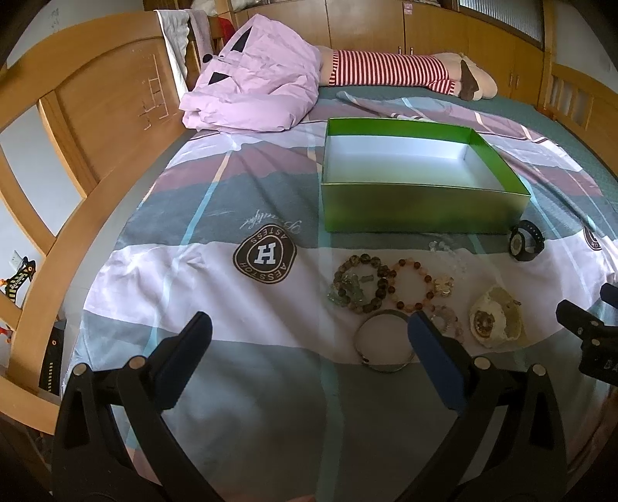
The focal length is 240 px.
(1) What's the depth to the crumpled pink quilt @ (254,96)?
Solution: 48.7 cm
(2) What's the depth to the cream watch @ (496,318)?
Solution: 15.6 cm
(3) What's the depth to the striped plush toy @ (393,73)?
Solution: 75.4 cm
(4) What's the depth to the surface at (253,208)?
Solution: 33.5 cm
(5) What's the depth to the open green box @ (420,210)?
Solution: 24.5 cm
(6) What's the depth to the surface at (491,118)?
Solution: 51.0 cm
